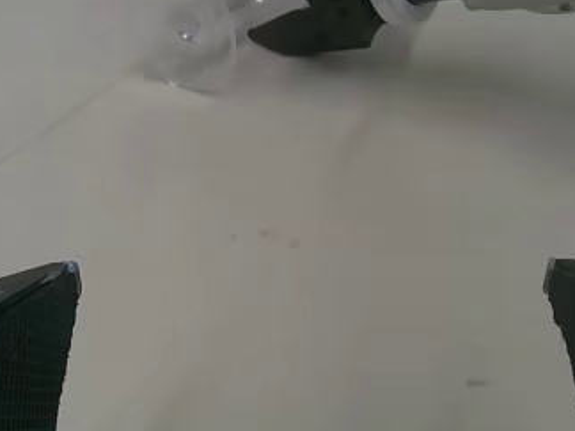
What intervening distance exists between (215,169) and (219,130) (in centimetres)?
3.2

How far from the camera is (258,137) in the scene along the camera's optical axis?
0.337m

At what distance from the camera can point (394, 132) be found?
339mm

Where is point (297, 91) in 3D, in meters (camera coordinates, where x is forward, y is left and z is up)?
(0.370, -0.005, 0.065)

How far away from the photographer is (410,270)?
0.868 feet

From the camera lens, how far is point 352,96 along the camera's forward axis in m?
0.364

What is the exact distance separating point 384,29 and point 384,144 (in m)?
0.117

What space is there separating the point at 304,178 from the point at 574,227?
112mm

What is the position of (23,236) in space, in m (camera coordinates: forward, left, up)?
(0.283, 0.109, -0.009)

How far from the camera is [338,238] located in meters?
0.281

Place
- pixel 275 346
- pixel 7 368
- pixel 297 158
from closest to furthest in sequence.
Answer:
pixel 7 368 < pixel 275 346 < pixel 297 158

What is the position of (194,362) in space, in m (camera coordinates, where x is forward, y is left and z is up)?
(0.230, 0.031, -0.049)

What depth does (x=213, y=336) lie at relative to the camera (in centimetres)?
23.9

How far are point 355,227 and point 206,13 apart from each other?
0.175 metres

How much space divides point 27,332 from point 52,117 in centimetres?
29.9

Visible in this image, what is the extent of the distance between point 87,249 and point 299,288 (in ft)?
0.284

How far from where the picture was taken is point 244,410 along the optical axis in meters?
0.215

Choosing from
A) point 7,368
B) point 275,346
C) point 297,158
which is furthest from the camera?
point 297,158

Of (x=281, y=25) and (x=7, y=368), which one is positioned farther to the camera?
(x=281, y=25)

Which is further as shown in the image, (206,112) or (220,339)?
(206,112)

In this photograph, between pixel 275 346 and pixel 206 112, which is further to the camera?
pixel 206 112

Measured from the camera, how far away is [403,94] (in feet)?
1.192

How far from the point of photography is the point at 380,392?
0.220m
